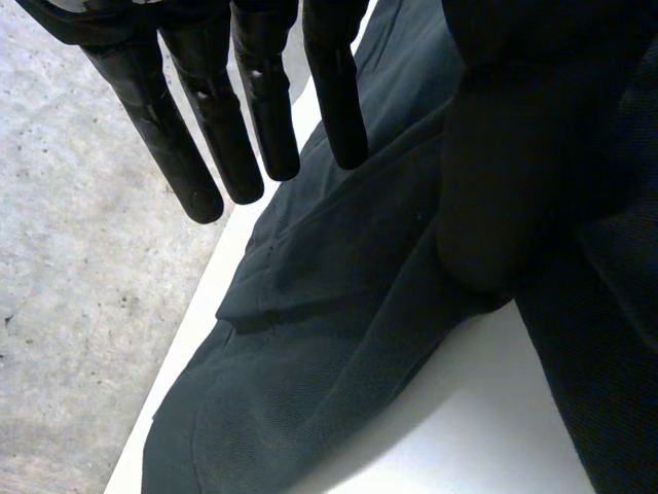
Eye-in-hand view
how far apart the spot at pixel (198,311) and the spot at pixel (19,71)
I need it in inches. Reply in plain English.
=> The distance from the spot at pixel (198,311) to the spot at pixel (19,71) is 17.8 inches.
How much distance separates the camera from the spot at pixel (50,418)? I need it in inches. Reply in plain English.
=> Relative to the camera, the spot at pixel (50,418) sits at a depth of 16.1 inches.
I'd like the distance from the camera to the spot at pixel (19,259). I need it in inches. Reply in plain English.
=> The distance from the camera to the spot at pixel (19,259) is 18.1 inches.
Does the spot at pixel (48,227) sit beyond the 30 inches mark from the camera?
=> no
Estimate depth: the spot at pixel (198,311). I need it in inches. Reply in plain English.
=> The spot at pixel (198,311) sits 18.6 inches from the camera.
